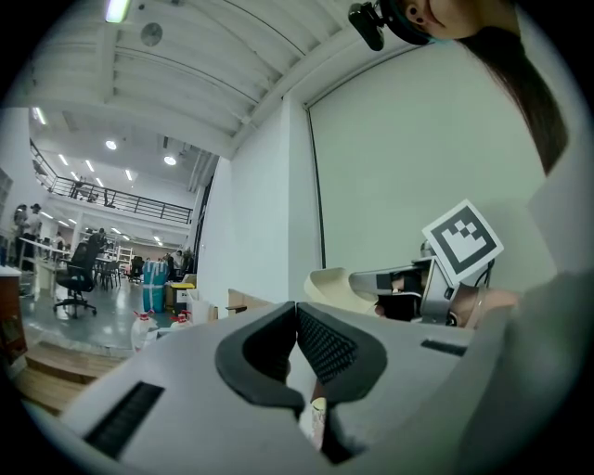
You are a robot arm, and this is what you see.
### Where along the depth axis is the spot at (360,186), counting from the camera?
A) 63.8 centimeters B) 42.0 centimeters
A) 63.8 centimeters

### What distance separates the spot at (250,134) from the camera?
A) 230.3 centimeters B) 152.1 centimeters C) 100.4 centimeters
B) 152.1 centimeters

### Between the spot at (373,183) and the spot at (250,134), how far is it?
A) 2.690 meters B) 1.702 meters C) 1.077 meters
B) 1.702 meters

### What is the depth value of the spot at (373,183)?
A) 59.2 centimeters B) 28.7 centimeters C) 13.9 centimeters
A) 59.2 centimeters

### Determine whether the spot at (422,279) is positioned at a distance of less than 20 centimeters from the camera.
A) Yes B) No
A) Yes

